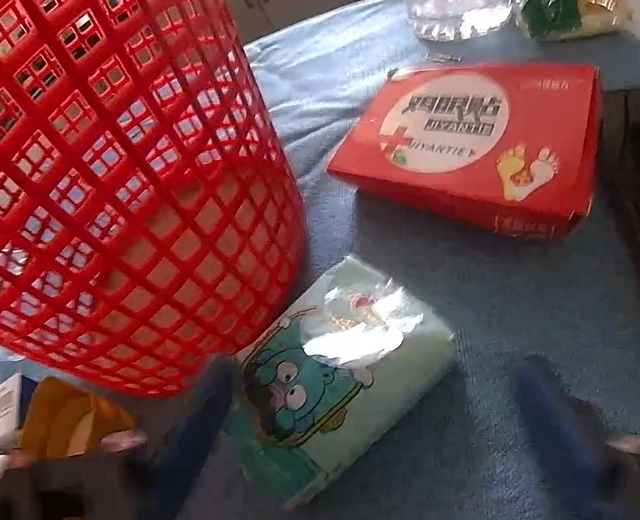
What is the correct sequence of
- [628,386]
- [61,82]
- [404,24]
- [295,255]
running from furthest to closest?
1. [404,24]
2. [295,255]
3. [628,386]
4. [61,82]

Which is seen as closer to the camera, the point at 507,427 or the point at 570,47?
the point at 507,427

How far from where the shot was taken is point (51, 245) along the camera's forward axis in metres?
0.08

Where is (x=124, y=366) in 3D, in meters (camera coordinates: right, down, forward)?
(-0.070, 0.038, 0.130)

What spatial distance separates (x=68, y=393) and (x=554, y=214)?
21.9 cm

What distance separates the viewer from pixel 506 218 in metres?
0.12

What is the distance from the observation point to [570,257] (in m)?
0.12

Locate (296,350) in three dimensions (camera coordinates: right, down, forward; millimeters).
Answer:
(-8, 28, 126)

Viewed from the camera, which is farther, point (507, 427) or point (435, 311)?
point (435, 311)

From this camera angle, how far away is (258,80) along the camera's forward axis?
30.9 centimetres

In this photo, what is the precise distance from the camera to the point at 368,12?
315 millimetres

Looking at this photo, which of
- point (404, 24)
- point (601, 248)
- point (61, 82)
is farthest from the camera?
point (404, 24)

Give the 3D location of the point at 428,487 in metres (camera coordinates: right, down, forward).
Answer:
(0.030, 0.068, 0.104)

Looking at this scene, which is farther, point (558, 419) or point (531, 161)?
point (531, 161)

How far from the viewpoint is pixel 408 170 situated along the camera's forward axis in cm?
14.8

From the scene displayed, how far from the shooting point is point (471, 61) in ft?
0.70

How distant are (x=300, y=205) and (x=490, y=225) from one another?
0.290ft

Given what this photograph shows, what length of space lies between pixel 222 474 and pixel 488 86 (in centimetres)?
18.4

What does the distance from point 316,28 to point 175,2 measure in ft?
0.94

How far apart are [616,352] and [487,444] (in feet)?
0.16

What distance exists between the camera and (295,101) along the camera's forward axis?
0.857ft

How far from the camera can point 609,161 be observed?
12.7cm

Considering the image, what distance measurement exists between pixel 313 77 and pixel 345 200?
0.14m
